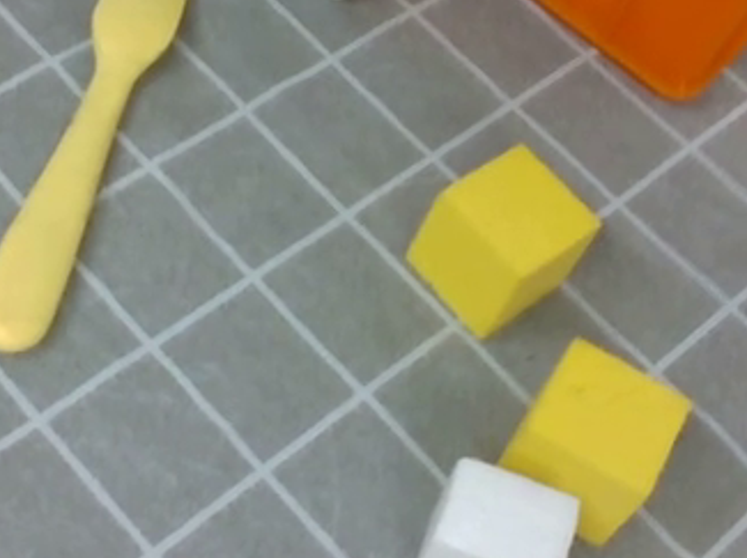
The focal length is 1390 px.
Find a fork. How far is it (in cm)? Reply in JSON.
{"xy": [141, 5], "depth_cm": 45.0}
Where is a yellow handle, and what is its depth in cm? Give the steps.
Location: (19, 297)
Edge pixels: (29, 195), (87, 224)
Size in pixels = sqrt((87 - 29)^2 + (224 - 195)^2) = 65 px
True size: about 1.9 cm
Distance = focal length * true size / size in pixels = 1390 * 1.9 / 65 = 40.6 cm
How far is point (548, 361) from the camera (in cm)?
42.0
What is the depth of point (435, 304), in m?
0.423
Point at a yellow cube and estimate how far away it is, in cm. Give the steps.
Location: (504, 235)
Edge pixels: (441, 298), (560, 179)
Size in pixels = sqrt((560 - 441)^2 + (298 - 179)^2) = 168 px
True size: about 4.9 cm
Distance = focal length * true size / size in pixels = 1390 * 4.9 / 168 = 40.5 cm
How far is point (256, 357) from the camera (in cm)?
40.2
